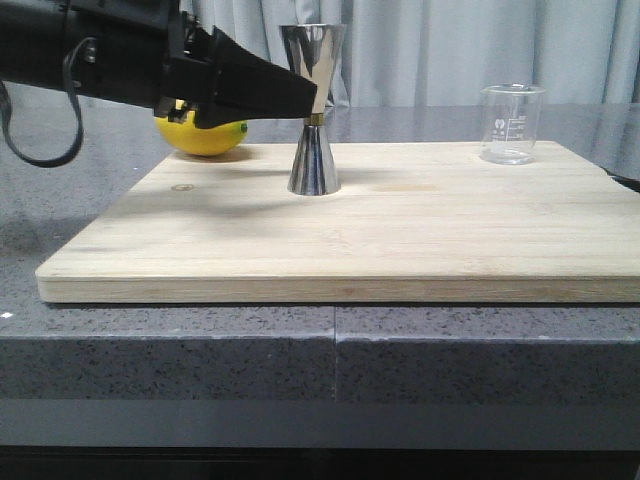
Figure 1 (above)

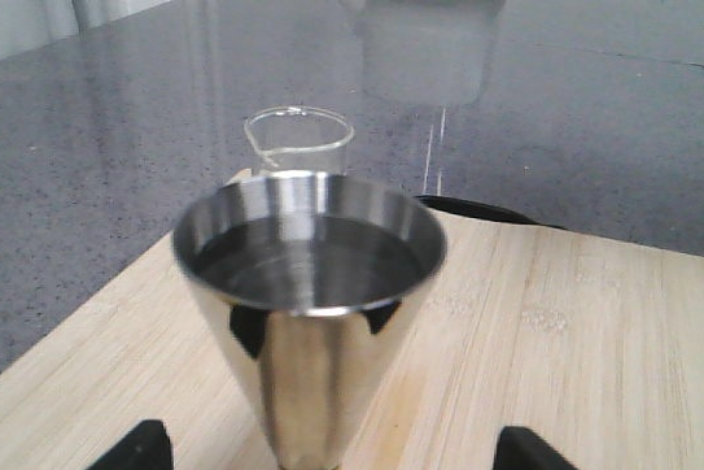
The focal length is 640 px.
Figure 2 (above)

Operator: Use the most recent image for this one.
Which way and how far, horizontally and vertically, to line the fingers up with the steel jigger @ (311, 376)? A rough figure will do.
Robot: 0.00m to the left, then 0.02m up
